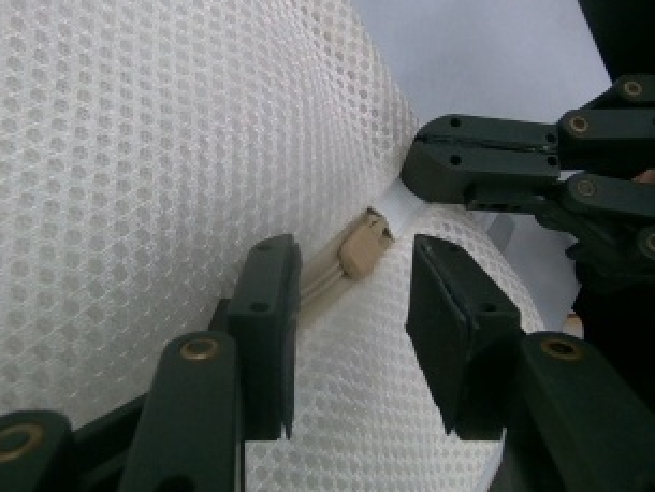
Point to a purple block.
not in view
how far away is pixel 1,187 from the camera in this shot
In cm, please. Roughly is fine. Don't use digits.
eight centimetres
dist pixel 142,33 to pixel 271,362 (cm)? Roughly is fine. Don't use digits.
eight centimetres
Can you see the tan zip slider? Answer yes or no.
yes
